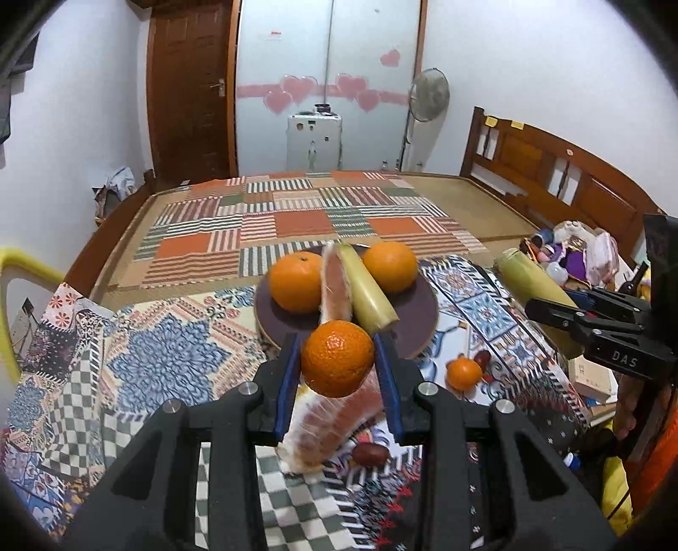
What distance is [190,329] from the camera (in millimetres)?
247

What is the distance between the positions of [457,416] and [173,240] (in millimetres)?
858

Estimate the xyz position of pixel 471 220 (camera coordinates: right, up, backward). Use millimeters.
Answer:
(557, 222, -984)

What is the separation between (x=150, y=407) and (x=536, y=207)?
1576 mm

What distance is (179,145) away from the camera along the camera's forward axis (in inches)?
78.01

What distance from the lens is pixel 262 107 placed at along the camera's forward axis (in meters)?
1.612

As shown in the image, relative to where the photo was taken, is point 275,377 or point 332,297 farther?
point 332,297

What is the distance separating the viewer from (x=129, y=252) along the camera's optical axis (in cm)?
63.6

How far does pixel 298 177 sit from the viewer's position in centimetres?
117.3

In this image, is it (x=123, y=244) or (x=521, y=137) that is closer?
(x=123, y=244)

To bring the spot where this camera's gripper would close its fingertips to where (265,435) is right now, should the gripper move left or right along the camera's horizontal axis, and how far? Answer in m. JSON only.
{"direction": "left", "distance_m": 0.021}

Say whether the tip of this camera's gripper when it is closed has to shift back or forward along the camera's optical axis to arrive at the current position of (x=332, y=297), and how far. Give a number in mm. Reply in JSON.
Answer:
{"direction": "forward", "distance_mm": 86}

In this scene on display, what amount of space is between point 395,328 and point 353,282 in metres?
0.065

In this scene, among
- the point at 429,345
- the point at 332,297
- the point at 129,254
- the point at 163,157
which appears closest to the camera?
the point at 332,297

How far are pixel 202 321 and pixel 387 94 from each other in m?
2.224

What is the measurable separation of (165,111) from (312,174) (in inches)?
75.80

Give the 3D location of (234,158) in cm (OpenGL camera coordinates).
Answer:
(-81.4, 88.3, -176.3)

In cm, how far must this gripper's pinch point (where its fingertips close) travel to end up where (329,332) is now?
2.0

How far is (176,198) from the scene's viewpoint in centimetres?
95.5

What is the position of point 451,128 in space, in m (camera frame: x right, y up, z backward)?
(0.827, 1.064, -1.581)

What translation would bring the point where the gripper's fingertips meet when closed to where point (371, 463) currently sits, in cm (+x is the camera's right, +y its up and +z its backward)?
(2.3, -10.1, -1.7)

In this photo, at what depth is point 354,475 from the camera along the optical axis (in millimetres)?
148

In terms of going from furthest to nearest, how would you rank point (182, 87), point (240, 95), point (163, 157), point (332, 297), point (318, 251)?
point (163, 157)
point (182, 87)
point (240, 95)
point (318, 251)
point (332, 297)

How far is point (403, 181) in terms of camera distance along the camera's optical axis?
1277 millimetres

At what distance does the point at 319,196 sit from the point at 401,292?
800 millimetres

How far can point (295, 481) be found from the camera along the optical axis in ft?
0.463

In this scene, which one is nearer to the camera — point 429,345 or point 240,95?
point 429,345
